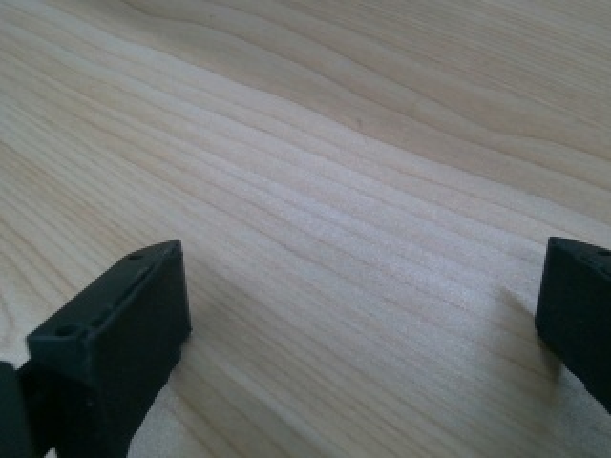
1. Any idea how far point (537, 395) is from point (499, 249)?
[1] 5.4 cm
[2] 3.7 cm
2
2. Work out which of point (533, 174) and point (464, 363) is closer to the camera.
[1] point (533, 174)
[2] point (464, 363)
2
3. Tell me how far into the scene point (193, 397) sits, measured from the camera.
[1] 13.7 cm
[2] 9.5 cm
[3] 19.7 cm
2
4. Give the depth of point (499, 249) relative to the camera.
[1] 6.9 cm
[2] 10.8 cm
2
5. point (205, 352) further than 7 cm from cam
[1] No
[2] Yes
2
